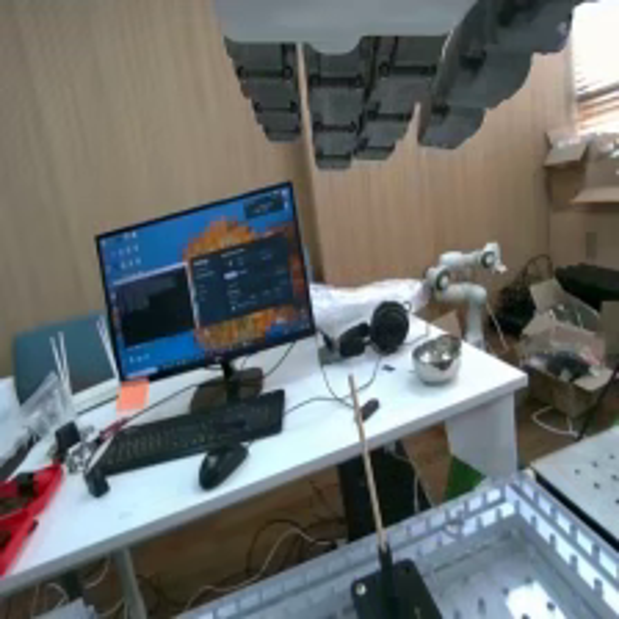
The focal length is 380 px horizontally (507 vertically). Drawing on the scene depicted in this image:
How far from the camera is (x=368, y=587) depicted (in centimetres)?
37.3

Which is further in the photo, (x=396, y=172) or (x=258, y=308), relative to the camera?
(x=396, y=172)

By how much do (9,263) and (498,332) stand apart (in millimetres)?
3463

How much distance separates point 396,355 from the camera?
3.386 ft

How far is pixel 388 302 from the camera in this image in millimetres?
1080

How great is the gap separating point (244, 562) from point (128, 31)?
2493 mm

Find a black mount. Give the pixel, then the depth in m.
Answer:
(393, 592), 0.354 m

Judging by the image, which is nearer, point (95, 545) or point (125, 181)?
point (95, 545)

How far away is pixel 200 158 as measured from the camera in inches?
101.80

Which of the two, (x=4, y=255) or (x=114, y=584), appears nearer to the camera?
(x=114, y=584)

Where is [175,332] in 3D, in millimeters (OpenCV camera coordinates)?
(-375, 51, 1025)

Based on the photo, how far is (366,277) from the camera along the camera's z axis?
8.799 feet

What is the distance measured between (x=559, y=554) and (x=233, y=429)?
25.30 inches

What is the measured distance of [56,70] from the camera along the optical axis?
238.4 centimetres

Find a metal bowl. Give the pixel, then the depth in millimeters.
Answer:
[437,360], 840 millimeters

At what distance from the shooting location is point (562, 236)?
294.0cm

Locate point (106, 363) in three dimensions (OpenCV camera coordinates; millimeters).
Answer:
(-1261, 254, 2290)

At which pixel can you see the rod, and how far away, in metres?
(368, 471), 0.341 metres

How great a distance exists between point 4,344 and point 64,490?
7.346ft

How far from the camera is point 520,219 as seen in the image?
298.7cm
